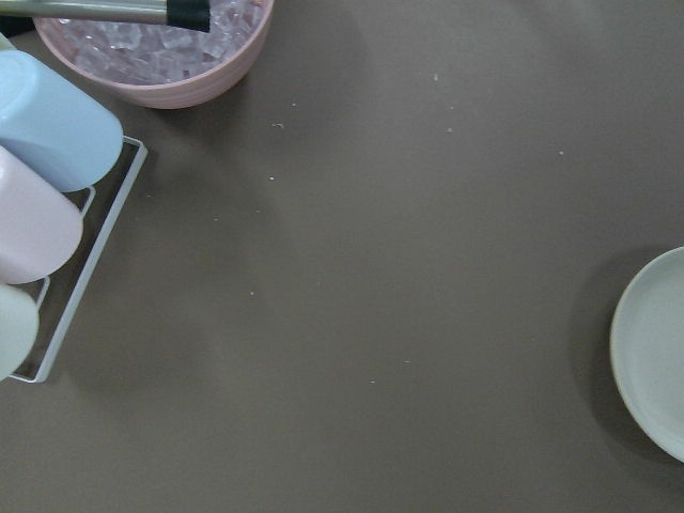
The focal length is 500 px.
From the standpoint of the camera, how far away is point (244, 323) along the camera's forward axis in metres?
0.441

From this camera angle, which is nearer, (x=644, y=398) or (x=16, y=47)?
(x=644, y=398)

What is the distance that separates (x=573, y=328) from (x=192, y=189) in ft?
1.234

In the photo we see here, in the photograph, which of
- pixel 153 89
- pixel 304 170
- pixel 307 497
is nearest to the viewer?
pixel 153 89

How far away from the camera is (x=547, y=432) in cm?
43.7

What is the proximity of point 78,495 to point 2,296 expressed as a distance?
18.4 cm

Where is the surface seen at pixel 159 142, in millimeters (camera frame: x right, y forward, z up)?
(-174, 474, 111)

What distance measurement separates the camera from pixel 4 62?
1.025 ft

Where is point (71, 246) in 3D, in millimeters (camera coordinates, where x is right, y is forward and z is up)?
(-197, 360, 9)

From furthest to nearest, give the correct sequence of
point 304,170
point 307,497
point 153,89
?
point 304,170, point 307,497, point 153,89

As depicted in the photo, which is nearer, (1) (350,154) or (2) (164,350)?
(2) (164,350)

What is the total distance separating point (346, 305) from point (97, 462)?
24.5cm

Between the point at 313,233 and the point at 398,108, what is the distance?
0.154 meters

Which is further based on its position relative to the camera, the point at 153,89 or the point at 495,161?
the point at 495,161

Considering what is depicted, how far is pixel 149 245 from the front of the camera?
17.78 inches

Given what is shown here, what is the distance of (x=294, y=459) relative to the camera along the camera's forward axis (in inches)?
16.52

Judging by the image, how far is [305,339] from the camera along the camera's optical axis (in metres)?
0.441

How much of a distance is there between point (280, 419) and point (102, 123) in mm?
273

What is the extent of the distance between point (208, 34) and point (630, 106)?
0.425m

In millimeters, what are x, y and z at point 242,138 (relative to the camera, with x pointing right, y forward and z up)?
(-97, 479, 117)

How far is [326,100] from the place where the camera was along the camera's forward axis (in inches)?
19.41

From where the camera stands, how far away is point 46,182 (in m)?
0.348

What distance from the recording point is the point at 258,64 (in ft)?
1.633
